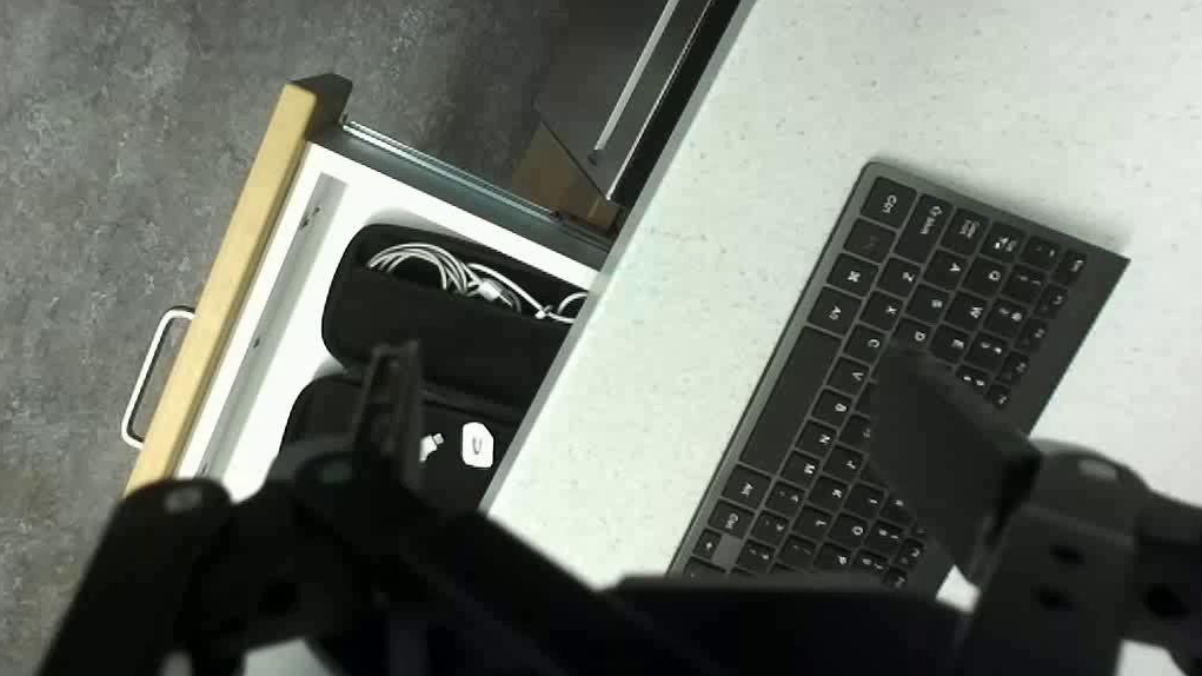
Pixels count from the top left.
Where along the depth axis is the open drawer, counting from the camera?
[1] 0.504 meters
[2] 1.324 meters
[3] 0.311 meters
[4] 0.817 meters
1
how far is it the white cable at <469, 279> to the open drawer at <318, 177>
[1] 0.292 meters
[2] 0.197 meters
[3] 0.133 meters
3
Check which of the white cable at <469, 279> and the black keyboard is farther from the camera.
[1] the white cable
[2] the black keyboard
1
